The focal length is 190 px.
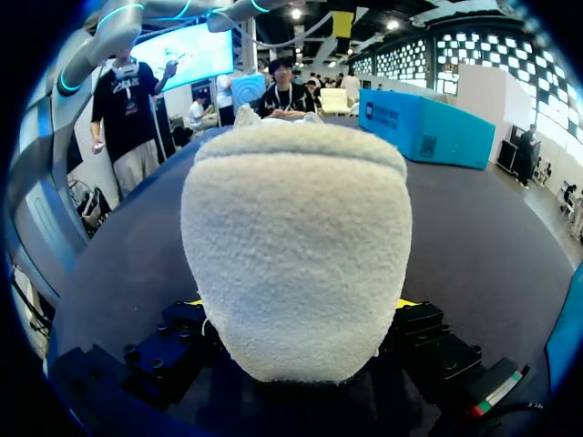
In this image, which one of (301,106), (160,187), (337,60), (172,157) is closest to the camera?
(160,187)

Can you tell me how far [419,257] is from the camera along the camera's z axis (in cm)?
15.5

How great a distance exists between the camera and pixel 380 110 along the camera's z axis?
422mm

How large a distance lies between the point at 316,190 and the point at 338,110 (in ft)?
9.68

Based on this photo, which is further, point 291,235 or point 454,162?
point 454,162

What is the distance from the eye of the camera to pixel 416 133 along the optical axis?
0.995ft

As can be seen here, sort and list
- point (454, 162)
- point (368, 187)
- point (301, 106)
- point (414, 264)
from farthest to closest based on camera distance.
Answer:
1. point (301, 106)
2. point (454, 162)
3. point (414, 264)
4. point (368, 187)

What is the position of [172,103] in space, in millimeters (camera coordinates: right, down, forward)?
(-2522, -2306, 2466)

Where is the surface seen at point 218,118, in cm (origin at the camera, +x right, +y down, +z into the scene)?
(-152.6, -185.7, 277.5)

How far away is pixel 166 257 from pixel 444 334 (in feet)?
0.76

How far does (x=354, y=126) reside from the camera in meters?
0.60

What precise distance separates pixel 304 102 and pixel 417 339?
164.3 centimetres

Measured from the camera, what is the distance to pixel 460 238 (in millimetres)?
168

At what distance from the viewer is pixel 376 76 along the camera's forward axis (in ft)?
14.21

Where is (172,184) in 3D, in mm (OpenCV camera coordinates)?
(-258, -77, 306)

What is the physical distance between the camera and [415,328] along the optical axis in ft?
0.20

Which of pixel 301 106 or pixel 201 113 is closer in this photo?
pixel 301 106

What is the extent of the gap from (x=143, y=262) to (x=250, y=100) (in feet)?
10.37

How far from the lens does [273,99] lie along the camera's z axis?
1.32m

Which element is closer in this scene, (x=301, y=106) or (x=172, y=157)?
(x=172, y=157)

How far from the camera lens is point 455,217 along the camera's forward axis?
0.648 ft

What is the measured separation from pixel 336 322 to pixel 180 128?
3991 millimetres

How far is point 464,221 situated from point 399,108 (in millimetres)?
290
